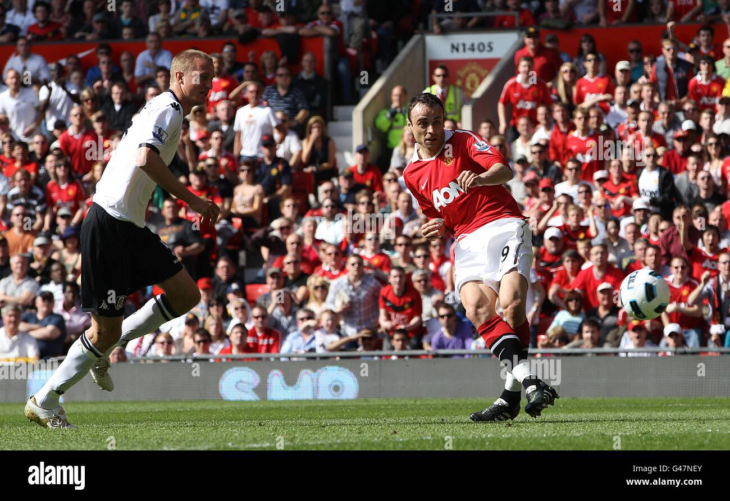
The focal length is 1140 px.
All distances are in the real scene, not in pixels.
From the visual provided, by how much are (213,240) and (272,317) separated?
6.58ft

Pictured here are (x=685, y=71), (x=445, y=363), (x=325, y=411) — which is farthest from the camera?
(x=685, y=71)

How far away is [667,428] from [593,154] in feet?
32.0

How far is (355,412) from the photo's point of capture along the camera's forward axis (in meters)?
10.3

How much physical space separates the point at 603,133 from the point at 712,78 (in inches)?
85.9

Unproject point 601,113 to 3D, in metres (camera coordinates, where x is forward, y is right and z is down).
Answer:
(17.03, 3.54, -2.05)

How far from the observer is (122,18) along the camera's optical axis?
2209 centimetres

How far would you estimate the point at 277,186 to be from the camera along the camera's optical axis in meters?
18.0

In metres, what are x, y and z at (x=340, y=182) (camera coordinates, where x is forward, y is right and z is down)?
(17.77, -0.38, -1.06)

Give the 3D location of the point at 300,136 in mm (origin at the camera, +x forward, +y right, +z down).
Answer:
(19359, -1094, -1934)

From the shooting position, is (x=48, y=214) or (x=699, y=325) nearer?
(x=699, y=325)

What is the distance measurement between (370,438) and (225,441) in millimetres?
843

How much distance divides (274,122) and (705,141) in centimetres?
686

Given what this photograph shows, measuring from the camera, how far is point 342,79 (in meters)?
20.9

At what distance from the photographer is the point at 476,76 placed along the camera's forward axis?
2094cm

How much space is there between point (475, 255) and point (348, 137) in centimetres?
1228

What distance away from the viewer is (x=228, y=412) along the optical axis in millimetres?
10758

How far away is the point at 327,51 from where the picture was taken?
20328 mm

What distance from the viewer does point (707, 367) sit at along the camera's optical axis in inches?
513

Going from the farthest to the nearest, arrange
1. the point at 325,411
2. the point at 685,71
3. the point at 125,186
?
the point at 685,71 > the point at 325,411 > the point at 125,186

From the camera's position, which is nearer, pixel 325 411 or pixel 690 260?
pixel 325 411

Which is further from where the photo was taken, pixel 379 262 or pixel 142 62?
pixel 142 62

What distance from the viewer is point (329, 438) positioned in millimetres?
6762
